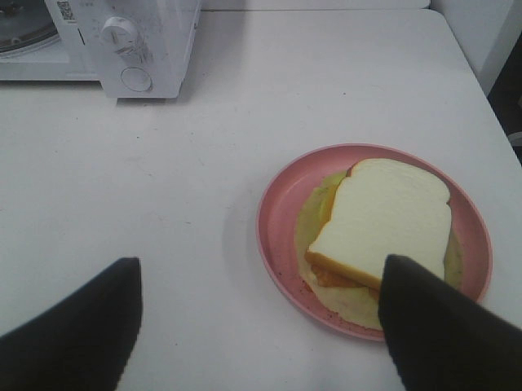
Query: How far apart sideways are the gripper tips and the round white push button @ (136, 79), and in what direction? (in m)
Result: 0.143 m left
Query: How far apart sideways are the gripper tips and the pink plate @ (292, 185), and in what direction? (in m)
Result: 0.040 m right
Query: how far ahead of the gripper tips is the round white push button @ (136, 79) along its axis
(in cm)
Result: around 41.1 cm
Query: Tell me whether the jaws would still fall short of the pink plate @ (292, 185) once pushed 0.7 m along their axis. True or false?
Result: false
